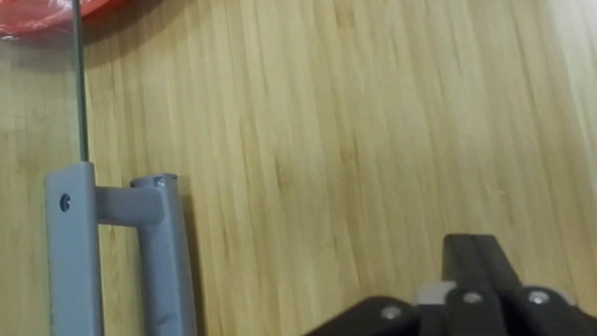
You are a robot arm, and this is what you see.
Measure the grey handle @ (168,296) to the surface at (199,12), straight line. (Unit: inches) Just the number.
5.2
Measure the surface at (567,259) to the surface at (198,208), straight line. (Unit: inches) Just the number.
6.4
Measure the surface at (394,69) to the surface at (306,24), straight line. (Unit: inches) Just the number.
1.9
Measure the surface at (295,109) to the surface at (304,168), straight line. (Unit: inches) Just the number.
1.0
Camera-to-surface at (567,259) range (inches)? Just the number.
7.3
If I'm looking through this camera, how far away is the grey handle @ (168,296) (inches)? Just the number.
9.8
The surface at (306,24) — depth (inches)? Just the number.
10.0
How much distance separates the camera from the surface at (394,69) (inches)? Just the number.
9.0
